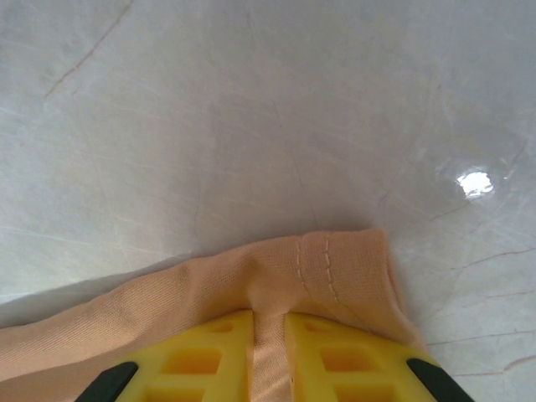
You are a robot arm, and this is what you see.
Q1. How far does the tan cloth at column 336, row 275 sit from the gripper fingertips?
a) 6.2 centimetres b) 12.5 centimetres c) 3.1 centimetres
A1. c

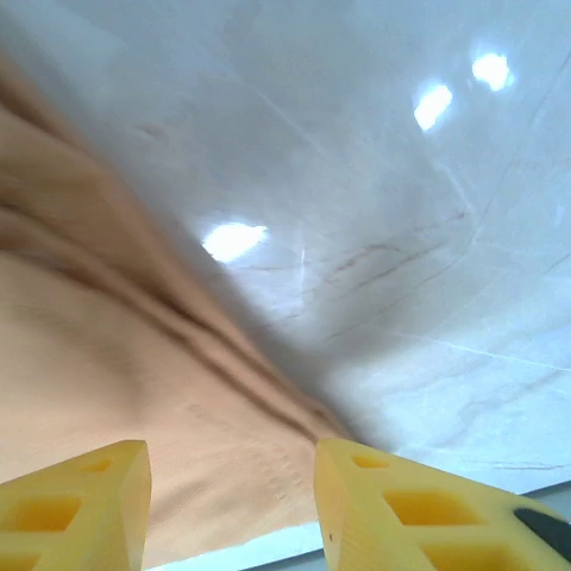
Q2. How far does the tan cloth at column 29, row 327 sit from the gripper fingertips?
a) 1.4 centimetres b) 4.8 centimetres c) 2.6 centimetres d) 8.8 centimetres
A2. b

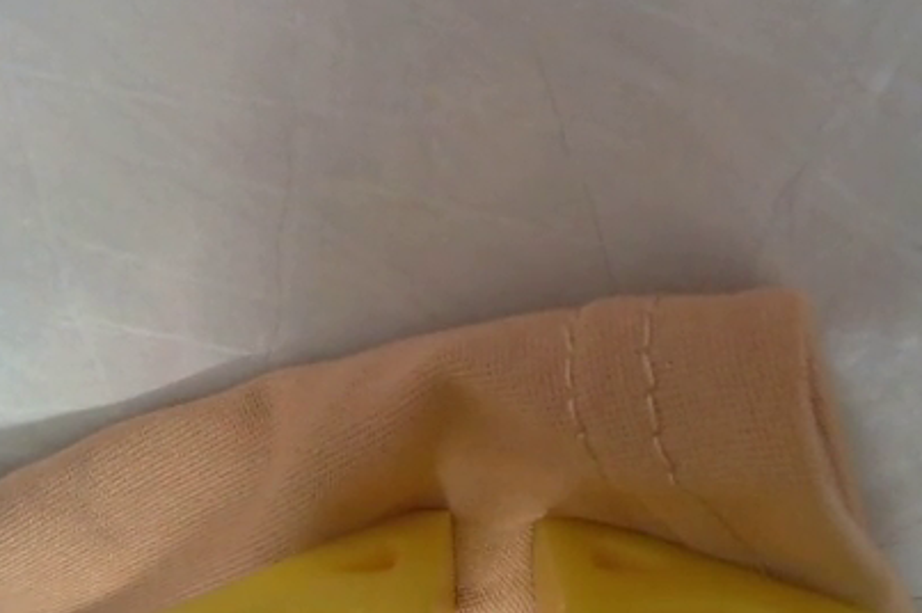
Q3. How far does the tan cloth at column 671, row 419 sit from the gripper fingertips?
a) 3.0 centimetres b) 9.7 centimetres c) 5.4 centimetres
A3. a

